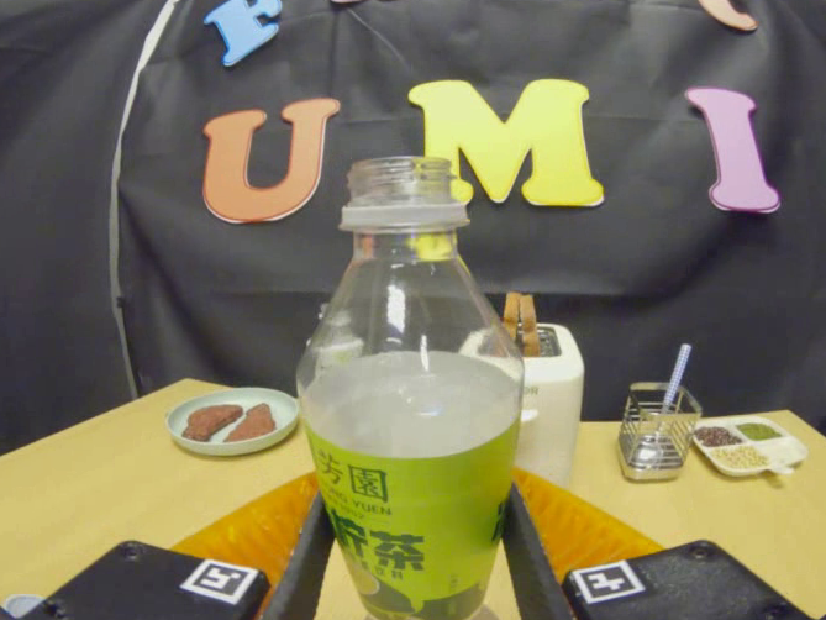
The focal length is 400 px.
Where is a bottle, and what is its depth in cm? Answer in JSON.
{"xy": [408, 373], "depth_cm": 9.6}
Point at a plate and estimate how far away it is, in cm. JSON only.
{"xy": [243, 395], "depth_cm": 61.7}
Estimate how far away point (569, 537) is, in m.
0.09
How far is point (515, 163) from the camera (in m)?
0.65
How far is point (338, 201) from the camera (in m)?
0.70
